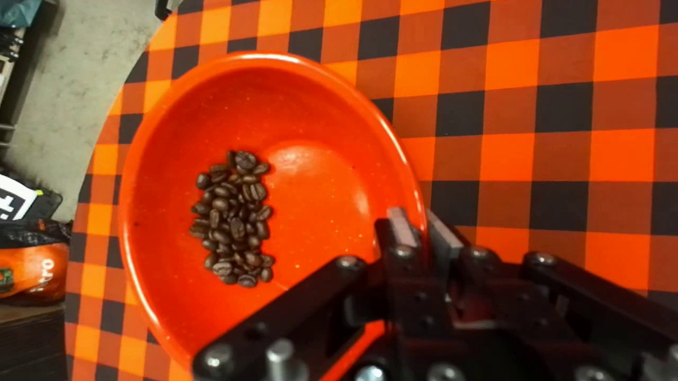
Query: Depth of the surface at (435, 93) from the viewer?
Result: 35.7 cm
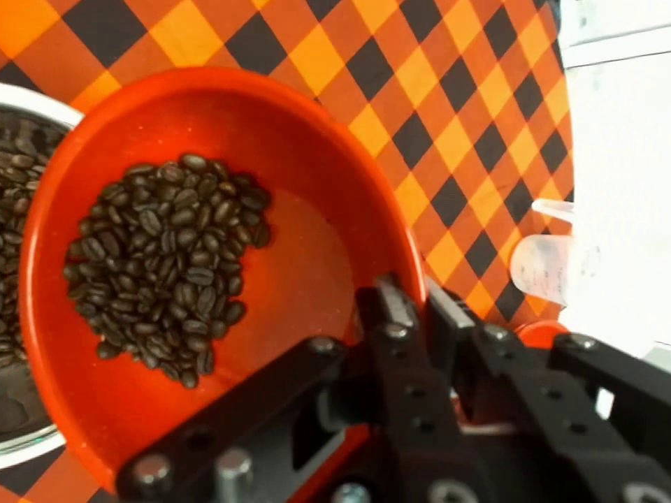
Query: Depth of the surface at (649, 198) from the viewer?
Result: 184.3 cm
